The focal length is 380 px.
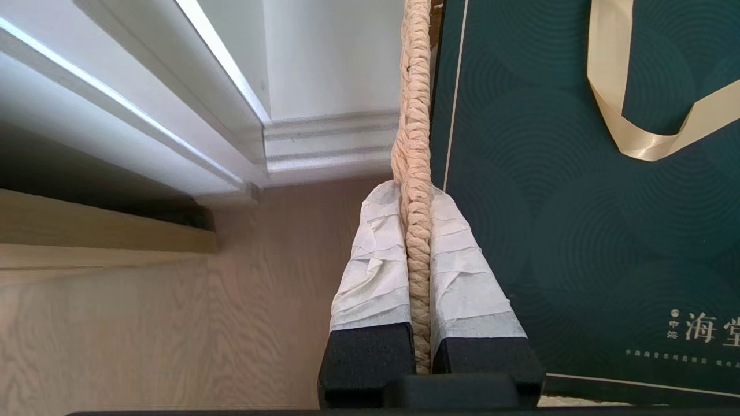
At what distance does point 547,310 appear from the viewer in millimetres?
193

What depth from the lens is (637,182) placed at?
7.64 inches

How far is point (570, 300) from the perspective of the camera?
7.64 inches

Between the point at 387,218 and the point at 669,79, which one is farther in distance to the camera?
the point at 669,79

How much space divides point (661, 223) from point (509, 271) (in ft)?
0.286

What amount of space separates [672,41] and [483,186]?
124 millimetres

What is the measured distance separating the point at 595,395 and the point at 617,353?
25 mm

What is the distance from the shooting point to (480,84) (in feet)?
0.602

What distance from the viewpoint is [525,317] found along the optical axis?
19.2cm

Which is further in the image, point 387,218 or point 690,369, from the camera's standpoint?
point 690,369

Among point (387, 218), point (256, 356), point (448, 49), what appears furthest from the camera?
point (256, 356)

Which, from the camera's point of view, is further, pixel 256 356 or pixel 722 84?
pixel 256 356

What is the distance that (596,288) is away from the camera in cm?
19.5

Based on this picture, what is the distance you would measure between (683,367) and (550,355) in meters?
0.076

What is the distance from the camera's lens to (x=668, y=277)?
0.198 meters

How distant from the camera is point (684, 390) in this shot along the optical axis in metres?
0.201

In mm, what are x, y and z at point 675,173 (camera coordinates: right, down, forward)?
(160, -21, 196)

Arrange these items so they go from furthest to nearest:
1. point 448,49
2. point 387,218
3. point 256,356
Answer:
point 256,356 > point 448,49 > point 387,218

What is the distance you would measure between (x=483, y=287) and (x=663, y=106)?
0.571 ft

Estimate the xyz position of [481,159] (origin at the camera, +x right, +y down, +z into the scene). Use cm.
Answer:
(5.5, -2.7, 18.5)

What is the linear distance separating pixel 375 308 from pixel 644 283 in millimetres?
180

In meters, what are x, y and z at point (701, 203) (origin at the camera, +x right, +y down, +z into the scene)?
(0.175, -0.006, 0.197)

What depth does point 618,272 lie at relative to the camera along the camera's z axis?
0.196 metres
